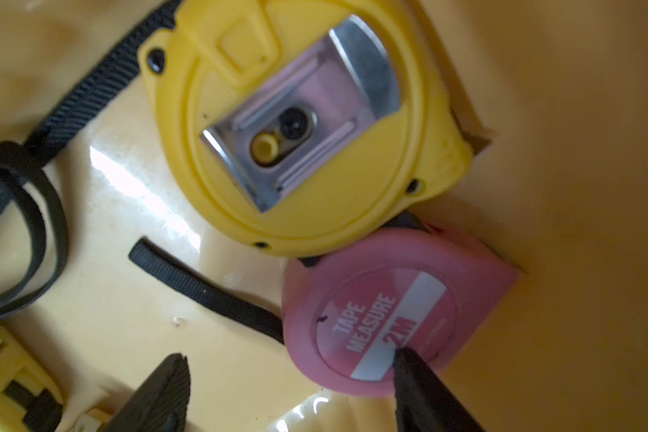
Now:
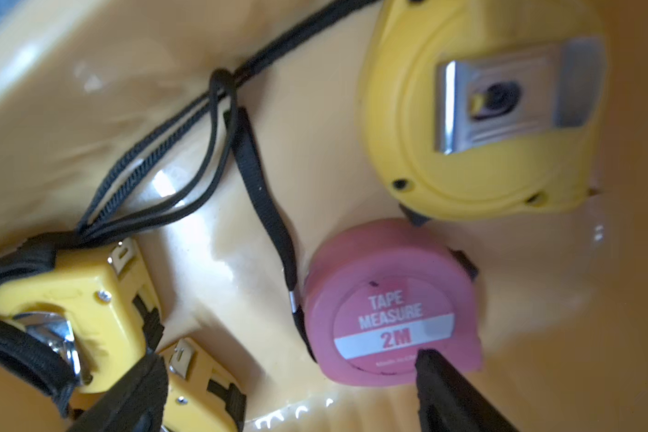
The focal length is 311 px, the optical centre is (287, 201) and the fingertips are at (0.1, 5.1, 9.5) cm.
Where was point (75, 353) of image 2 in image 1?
out of view
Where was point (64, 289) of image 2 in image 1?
out of view
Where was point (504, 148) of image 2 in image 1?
[338, 164]
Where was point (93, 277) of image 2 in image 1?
out of view
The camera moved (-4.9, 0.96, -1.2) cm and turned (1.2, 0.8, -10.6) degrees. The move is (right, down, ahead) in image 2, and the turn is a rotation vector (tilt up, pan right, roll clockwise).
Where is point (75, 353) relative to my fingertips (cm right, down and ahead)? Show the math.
Same point in image 1: out of view, so can't triangulate
Depth ~ 11.0 cm
Right of the camera ~ -7.6 cm
Down from the camera ~ 5.0 cm
From the fingertips = (right, down, depth) - fingertips = (-7.6, 5.0, 11.0) - (0.1, 5.1, 9.5) = (-7.7, -0.1, 1.5) cm
Between the fingers? no
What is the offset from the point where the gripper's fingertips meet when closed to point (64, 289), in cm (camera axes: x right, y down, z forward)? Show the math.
Same point in image 1: out of view, so can't triangulate
Depth ~ 10.2 cm
Right of the camera ~ -7.4 cm
Down from the camera ~ 2.7 cm
From the fingertips = (right, down, depth) - fingertips = (-7.4, 2.7, 10.2) - (0.1, 5.1, 9.5) = (-7.5, -2.4, 0.7) cm
Between the fingers? no
